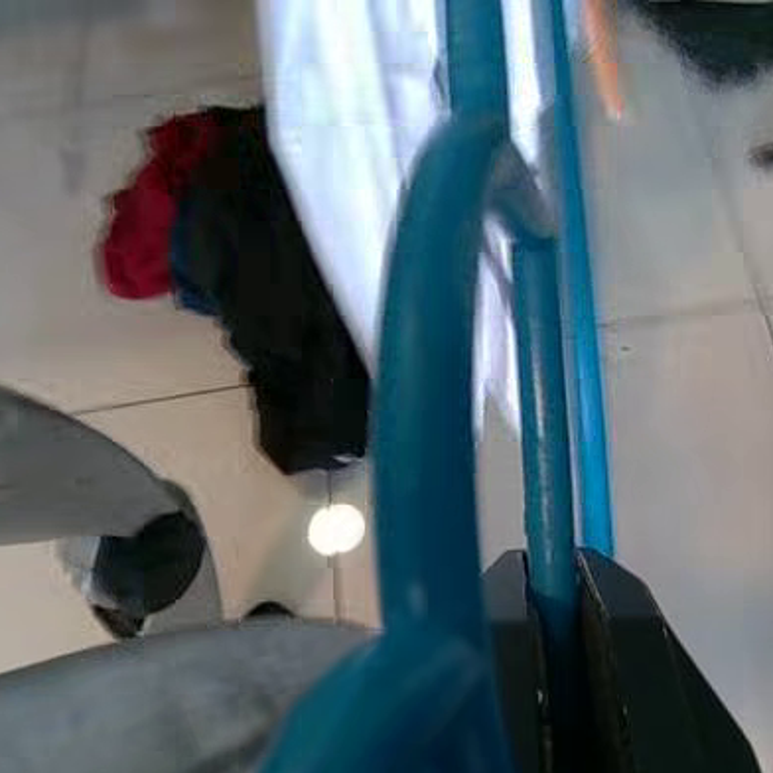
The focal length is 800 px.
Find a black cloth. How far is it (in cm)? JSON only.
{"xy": [247, 255], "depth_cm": 92.4}
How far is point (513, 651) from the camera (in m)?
0.076
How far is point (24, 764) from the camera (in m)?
0.268
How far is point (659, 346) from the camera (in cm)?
97.3
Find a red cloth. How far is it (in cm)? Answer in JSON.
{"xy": [139, 235], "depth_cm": 105.8}
